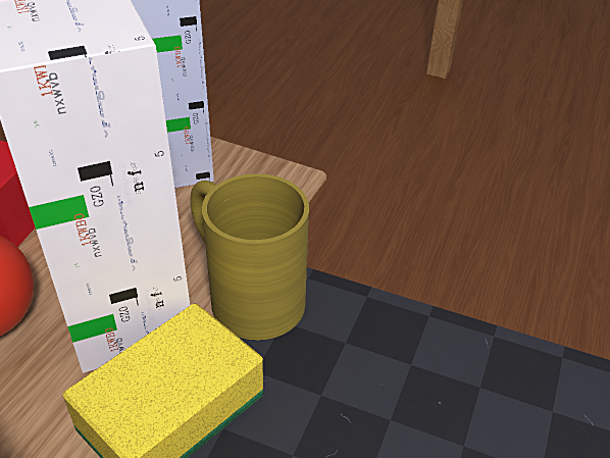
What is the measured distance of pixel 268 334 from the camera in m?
0.463

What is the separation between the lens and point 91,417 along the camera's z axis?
37.5 centimetres

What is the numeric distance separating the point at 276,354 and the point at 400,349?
82 millimetres

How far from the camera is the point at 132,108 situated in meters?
0.337

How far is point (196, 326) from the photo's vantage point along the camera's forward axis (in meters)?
0.424

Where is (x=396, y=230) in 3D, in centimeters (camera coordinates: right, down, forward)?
(19.1, 0.2, 148.1)

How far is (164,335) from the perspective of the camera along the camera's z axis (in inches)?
16.47

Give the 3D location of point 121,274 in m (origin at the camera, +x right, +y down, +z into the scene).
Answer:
(-0.105, 0.026, 0.402)

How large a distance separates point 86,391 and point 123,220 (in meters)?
0.098

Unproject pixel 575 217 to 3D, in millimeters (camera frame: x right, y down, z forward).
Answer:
(581, -24, 1525)

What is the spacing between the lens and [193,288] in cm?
49.9

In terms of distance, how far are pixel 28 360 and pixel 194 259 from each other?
135mm

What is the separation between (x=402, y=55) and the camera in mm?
2028

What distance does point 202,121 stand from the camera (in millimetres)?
546

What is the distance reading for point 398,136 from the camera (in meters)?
1.733
